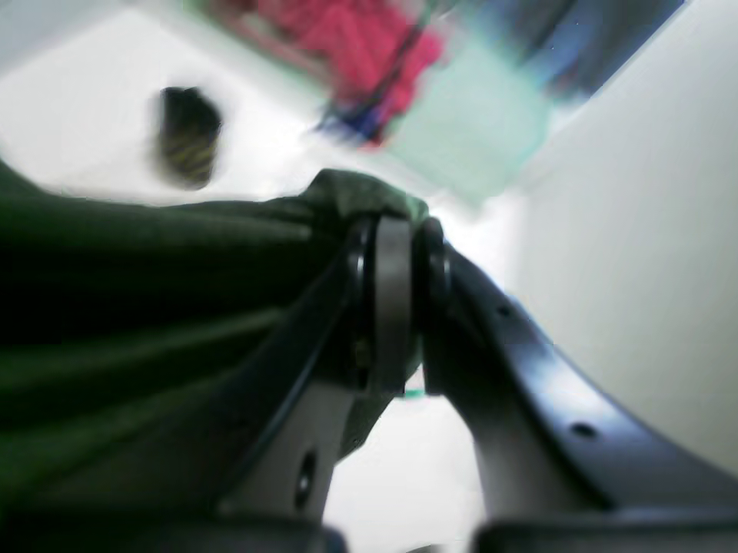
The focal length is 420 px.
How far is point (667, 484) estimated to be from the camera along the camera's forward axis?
45mm

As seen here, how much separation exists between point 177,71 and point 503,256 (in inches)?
24.95

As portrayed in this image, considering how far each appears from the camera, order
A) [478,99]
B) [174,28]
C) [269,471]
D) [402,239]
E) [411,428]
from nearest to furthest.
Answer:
[269,471], [402,239], [411,428], [174,28], [478,99]

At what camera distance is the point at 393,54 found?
98.3 centimetres

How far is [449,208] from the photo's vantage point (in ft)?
2.605

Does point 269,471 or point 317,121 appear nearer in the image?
point 269,471

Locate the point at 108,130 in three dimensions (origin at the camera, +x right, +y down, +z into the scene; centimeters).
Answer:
(-34.6, -19.6, 59.4)

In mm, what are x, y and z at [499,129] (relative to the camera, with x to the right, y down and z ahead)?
(325, -366, 1021)

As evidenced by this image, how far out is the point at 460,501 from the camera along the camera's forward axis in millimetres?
522

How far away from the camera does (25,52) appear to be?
60.2 cm

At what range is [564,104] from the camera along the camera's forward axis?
1.263 m

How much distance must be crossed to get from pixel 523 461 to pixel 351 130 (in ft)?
2.594

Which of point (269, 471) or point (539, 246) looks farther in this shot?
point (539, 246)

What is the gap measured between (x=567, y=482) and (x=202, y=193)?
62.4 centimetres

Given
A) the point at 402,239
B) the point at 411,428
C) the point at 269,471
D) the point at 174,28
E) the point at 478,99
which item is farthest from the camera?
the point at 478,99

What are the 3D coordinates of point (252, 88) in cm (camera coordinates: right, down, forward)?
(-19.7, -32.3, 74.4)

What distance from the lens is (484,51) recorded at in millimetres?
1205

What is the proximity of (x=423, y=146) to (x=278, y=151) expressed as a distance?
309mm

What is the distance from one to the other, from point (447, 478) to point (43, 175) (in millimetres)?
613

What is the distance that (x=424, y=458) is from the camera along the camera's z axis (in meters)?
0.531

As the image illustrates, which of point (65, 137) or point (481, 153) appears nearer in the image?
point (65, 137)

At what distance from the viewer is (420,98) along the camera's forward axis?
0.944m

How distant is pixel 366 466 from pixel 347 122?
1.958ft
